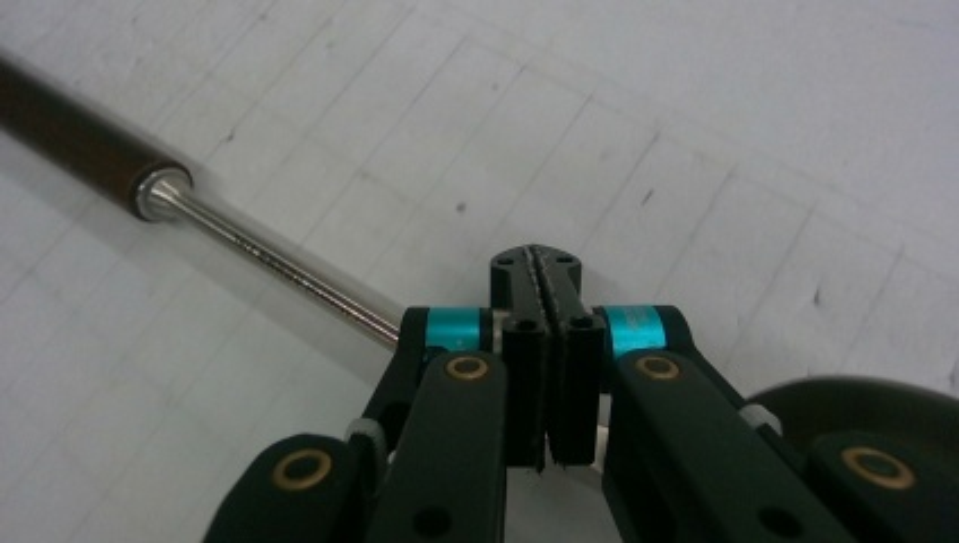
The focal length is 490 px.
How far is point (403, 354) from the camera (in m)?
0.080
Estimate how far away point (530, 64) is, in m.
0.131
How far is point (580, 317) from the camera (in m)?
0.077
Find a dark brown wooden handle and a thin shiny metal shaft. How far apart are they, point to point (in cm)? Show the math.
Dark brown wooden handle: pixel (93, 150), depth ≈ 12.6 cm
Thin shiny metal shaft: pixel (168, 202), depth ≈ 12.6 cm
Gap in the image plane ≈ 2.4 cm
Depth gap = 12.6 - 12.6 = 0.0 cm
Straight-line distance = √(gap in the image plane² + depth gap²) = √(2.4² + 0.0²) = 2.4 cm
